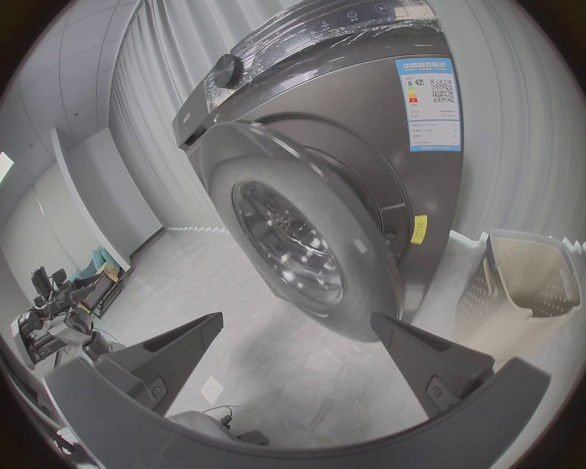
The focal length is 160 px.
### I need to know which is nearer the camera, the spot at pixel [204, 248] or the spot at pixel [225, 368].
spot at pixel [225, 368]

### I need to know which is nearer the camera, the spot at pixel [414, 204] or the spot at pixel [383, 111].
spot at pixel [383, 111]

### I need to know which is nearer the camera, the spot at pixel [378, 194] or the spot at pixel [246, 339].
spot at pixel [378, 194]

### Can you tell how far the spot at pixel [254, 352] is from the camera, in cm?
57.8

